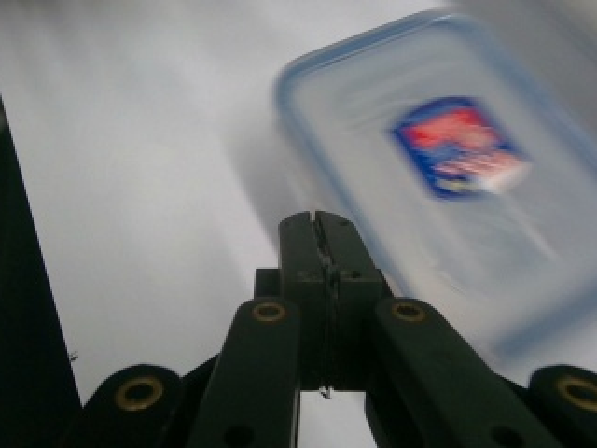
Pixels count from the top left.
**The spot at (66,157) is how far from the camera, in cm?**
19.5cm.

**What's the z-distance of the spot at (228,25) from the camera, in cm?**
23.1cm.

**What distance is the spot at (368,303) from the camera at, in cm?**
8.0cm.

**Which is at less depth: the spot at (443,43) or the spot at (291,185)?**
The spot at (443,43).

